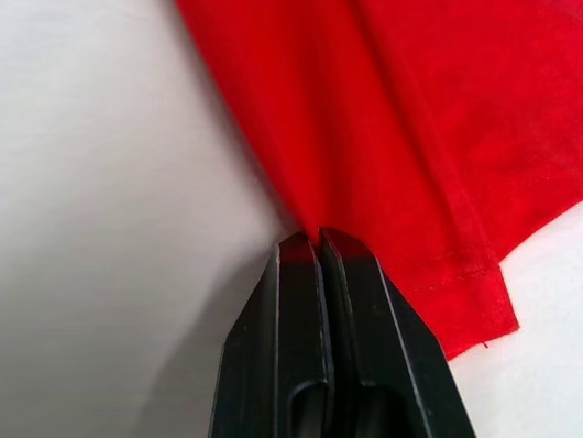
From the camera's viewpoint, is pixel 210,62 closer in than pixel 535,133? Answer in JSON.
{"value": true}
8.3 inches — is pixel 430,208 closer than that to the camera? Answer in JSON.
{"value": true}
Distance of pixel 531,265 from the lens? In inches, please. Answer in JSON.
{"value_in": 4.6}
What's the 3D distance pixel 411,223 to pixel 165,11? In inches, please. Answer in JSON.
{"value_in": 3.0}
